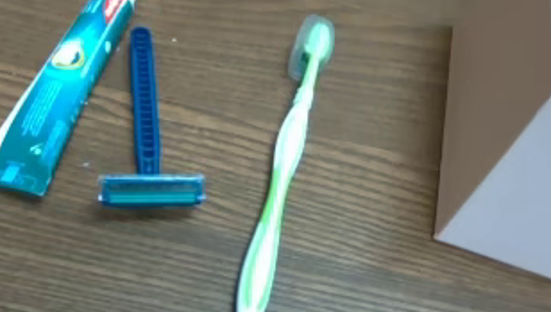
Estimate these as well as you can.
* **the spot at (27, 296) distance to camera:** 212 mm
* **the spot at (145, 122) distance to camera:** 270 mm
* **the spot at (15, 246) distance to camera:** 223 mm
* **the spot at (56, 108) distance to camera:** 255 mm
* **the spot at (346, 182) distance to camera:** 283 mm
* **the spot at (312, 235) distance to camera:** 259 mm
